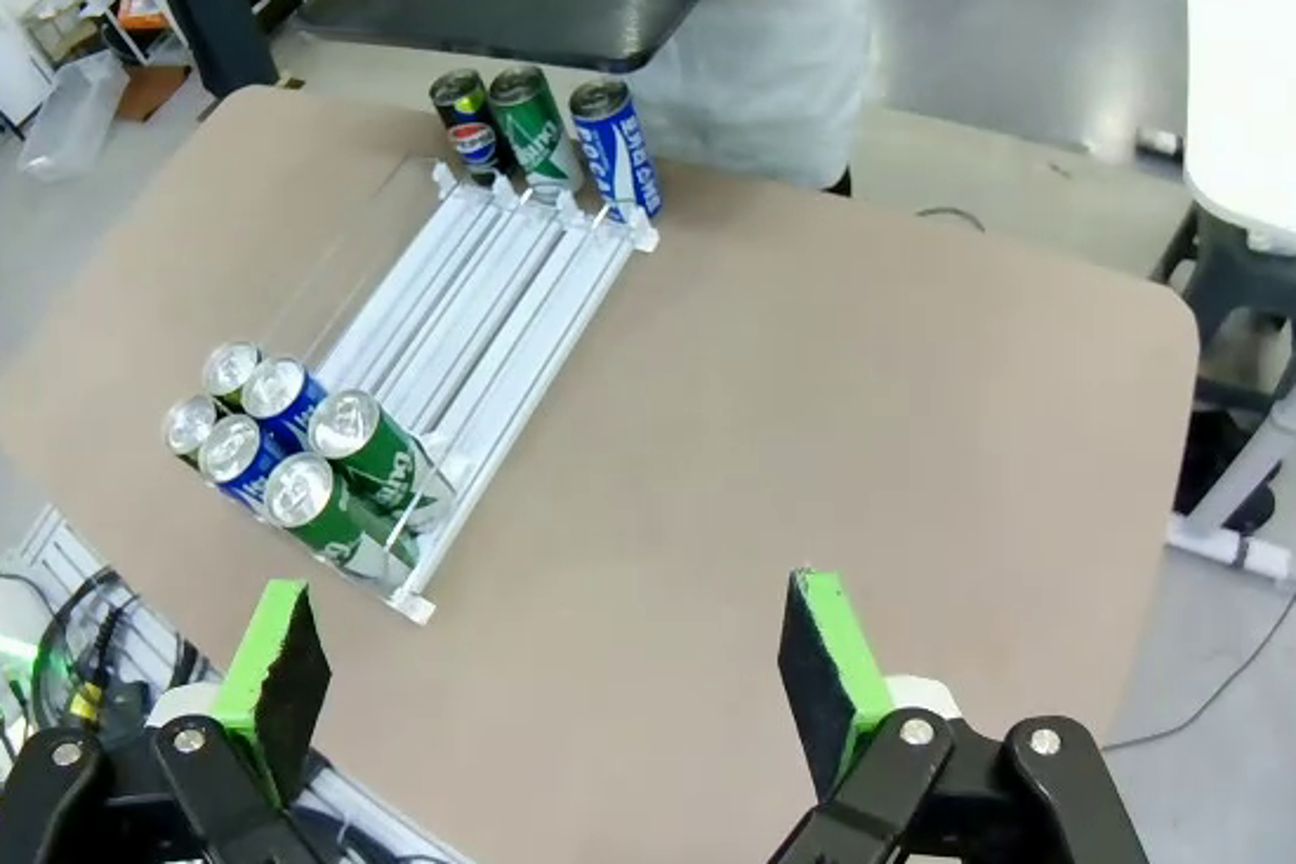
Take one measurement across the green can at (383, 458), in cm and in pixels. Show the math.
Physical size ~ 5.1 cm
Opposite edges: (355, 488), (408, 434)
Size in the image = sqrt((408 - 355)**2 + (488 - 434)**2) = 76 px
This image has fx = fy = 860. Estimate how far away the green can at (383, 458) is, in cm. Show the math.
Depth = focal length * physical size / size in the image = 860 * 5.1 / 76 = 57.7 cm
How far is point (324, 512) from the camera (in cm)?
51.2
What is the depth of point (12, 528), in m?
2.029
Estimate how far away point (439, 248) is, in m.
0.804
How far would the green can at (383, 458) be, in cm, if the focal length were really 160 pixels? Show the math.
Depth = focal length * physical size / size in the image = 160 * 5.1 / 76 = 10.7 cm
